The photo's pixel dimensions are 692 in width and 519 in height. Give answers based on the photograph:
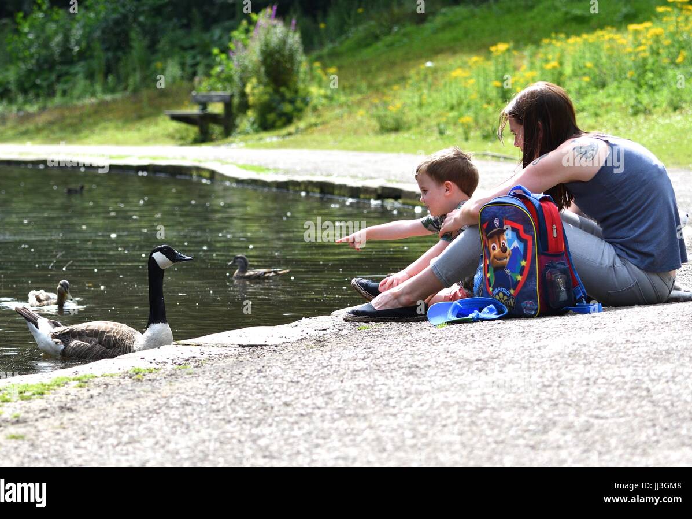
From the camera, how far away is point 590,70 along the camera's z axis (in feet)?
63.6

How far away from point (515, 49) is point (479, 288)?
62.5 ft

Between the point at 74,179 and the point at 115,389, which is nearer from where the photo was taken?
the point at 115,389

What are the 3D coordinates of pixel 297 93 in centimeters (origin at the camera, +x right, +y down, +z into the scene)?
(-119, -405, 2402)

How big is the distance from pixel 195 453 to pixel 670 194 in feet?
9.77

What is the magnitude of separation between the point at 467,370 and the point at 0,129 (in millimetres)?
28031

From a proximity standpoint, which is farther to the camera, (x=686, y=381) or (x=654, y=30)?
(x=654, y=30)

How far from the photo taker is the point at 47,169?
20.9 m

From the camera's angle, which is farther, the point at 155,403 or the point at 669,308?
the point at 669,308

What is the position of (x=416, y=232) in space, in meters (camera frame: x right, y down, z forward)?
(0.41, -0.16, 5.78)

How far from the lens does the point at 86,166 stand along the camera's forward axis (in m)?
20.5

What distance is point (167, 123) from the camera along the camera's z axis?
1041 inches

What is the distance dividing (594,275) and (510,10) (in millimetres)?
23619

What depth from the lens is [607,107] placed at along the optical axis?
1787 centimetres

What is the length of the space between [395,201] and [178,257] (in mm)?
6560

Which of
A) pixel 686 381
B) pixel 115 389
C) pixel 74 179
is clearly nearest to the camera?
pixel 686 381

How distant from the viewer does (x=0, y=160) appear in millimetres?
21492

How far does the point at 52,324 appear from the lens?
6778 mm

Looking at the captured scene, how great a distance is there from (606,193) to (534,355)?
1.32 metres

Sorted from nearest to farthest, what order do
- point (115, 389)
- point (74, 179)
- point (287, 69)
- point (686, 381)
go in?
point (686, 381) < point (115, 389) < point (74, 179) < point (287, 69)

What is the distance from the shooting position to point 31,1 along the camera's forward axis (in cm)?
4095

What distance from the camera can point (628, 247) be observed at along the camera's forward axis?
5115 millimetres

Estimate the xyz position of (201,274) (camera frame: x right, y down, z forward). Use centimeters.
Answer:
(-136, 14, 925)
